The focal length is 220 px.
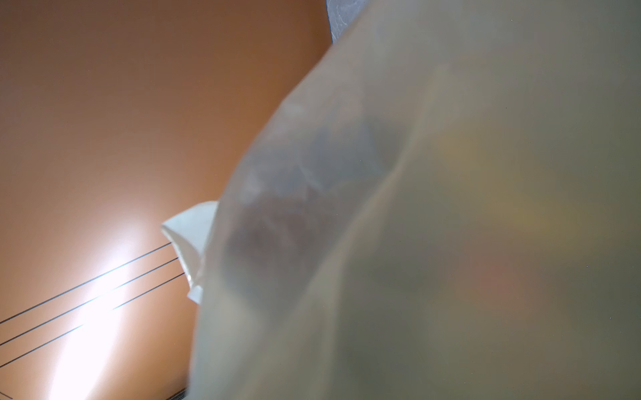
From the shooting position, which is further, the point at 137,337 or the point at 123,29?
the point at 137,337

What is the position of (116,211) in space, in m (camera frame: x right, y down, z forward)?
(-0.329, 0.027, 0.378)

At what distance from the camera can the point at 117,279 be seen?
0.416 m

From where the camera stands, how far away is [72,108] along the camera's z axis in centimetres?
31.3

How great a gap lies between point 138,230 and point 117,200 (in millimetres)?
60

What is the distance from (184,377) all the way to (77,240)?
0.411m

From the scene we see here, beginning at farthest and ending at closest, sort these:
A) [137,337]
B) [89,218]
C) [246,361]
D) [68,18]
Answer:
[137,337], [89,218], [68,18], [246,361]

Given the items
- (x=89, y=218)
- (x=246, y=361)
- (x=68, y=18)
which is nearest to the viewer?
(x=246, y=361)

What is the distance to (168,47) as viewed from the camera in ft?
1.095

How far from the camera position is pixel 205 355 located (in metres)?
0.144

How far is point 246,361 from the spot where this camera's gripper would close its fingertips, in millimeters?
60

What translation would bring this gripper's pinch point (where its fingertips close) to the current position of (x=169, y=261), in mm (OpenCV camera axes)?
(-282, 74, 351)

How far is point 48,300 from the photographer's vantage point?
383mm

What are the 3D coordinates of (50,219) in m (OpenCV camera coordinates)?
(-0.402, 0.036, 0.345)

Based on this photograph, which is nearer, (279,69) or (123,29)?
(123,29)

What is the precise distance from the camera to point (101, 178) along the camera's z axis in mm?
354

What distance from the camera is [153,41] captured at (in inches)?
12.78

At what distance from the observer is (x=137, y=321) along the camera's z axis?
461 millimetres

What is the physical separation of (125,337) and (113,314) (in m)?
0.064

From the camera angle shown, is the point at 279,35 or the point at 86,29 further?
the point at 279,35

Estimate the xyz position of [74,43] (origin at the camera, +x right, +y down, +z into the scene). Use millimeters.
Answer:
(-311, -185, 294)

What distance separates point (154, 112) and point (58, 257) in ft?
0.896

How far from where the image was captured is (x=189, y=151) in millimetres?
392

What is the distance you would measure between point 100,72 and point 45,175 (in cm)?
16.3

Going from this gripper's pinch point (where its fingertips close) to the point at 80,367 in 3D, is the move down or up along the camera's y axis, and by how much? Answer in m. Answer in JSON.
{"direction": "down", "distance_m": 0.272}

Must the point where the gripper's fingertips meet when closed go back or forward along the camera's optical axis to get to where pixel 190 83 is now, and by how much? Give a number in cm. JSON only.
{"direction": "forward", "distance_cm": 26.6}

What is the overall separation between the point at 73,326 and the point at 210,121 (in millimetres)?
435
